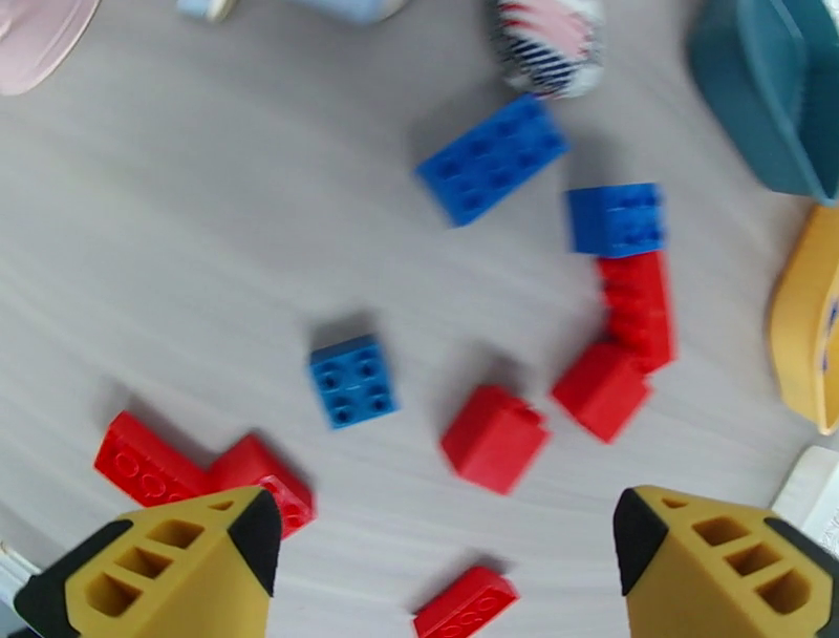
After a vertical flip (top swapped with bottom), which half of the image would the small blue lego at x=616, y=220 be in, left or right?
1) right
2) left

1) right

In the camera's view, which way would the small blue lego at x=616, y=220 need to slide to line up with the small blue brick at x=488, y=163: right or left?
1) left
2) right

1) left

